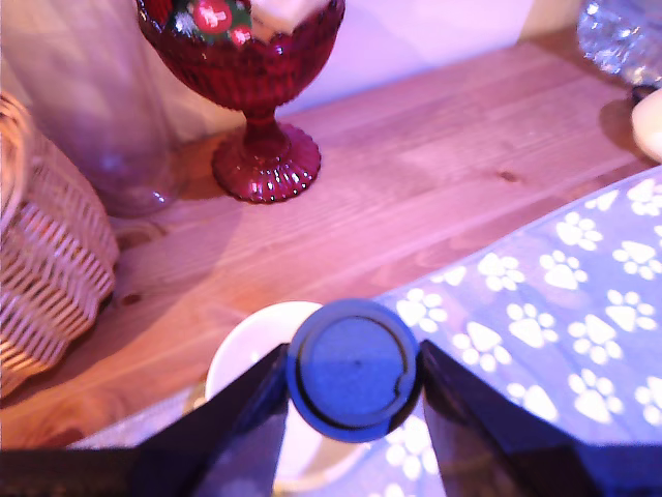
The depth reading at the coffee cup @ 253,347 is 239 millimeters.
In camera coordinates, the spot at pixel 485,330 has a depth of 312 millimeters.
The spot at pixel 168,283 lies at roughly 334 millimeters from the camera.
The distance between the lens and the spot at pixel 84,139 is 372 millimeters.
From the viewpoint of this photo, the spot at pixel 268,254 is 350 millimeters away.
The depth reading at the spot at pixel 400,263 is 346 millimeters.
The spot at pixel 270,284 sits 335 millimeters from the camera.
